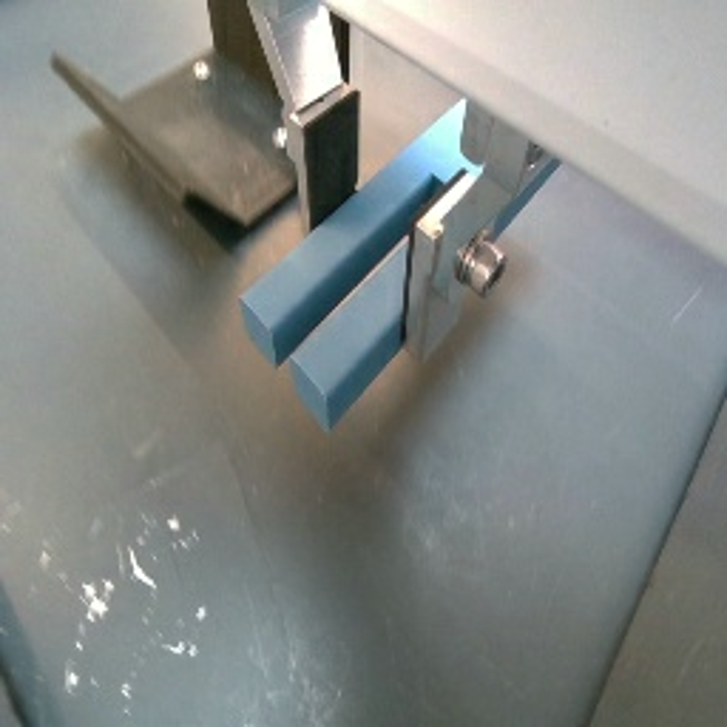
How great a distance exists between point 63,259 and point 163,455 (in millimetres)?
105

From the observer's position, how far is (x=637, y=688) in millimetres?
131

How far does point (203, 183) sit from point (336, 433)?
12.9 cm

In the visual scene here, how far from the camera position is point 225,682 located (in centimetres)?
14.1

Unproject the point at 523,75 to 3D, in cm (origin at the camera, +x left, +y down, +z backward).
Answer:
(-2.6, -3.4, -6.8)

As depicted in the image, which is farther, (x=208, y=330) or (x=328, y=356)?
(x=208, y=330)

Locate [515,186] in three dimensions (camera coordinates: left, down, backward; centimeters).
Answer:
(-4.0, -3.3, -11.0)

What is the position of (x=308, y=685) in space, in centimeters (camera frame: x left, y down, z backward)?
(1.5, 7.8, -14.1)

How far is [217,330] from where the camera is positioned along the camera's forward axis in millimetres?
203

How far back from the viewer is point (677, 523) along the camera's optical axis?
0.160m

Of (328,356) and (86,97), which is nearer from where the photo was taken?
(328,356)

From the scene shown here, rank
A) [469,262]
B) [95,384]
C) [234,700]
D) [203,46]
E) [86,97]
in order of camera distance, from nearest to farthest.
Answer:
[469,262] < [234,700] < [95,384] < [86,97] < [203,46]

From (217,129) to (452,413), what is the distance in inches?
7.26

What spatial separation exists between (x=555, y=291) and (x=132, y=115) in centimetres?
24.7

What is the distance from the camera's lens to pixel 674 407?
0.192m

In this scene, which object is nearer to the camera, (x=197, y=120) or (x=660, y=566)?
(x=660, y=566)

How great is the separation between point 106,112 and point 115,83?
96mm

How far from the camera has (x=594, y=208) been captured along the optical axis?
249mm

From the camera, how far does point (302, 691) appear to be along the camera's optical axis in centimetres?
14.0

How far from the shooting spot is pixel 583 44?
0.199ft

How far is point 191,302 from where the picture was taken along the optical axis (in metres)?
0.210

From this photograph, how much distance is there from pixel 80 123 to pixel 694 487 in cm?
34.6

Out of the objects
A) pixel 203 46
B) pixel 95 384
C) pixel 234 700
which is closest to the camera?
pixel 234 700
